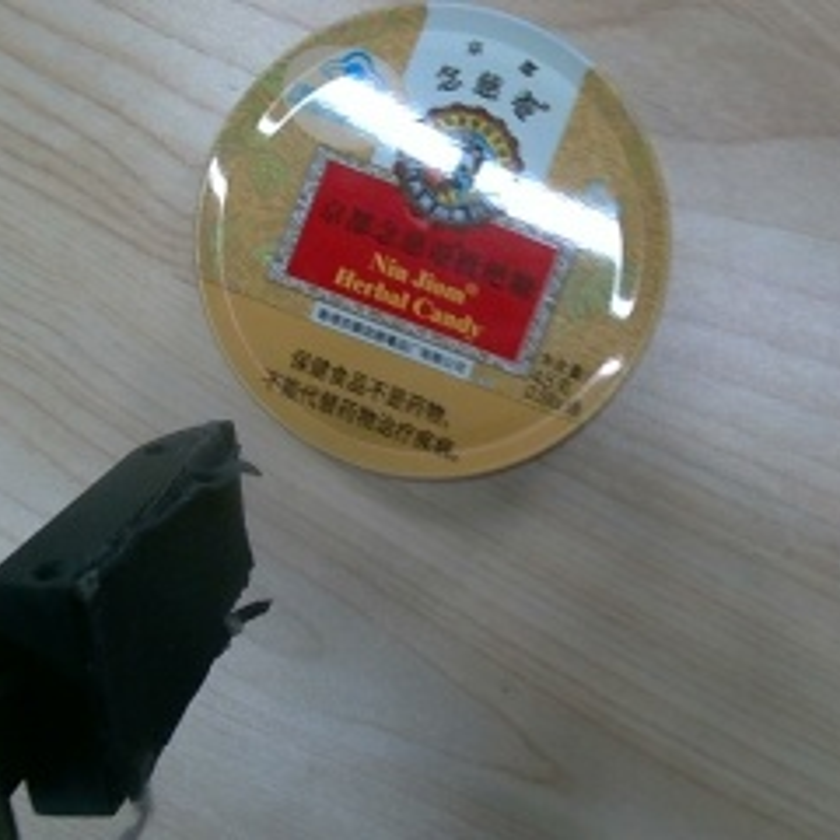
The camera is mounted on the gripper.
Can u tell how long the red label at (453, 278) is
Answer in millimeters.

Best guess, 36 millimeters.

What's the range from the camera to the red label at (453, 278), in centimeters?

About 11 centimeters.

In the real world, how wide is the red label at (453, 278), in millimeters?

About 14 millimeters.

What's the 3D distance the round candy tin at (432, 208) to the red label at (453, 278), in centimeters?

1 centimeter

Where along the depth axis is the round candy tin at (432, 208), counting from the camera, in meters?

Roughly 0.11 meters.

